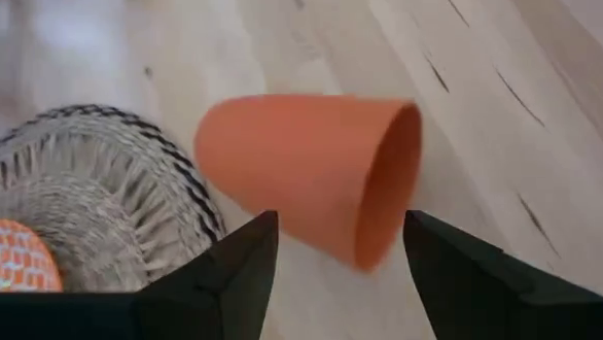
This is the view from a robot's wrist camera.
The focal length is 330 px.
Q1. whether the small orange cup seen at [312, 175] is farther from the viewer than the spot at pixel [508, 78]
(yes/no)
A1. no

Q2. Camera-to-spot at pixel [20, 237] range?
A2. 0.253 metres

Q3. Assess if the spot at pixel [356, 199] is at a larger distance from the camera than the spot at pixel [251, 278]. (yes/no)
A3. yes

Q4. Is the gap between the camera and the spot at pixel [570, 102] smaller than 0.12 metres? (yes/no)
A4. no

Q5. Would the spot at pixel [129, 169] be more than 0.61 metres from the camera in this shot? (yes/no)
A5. no

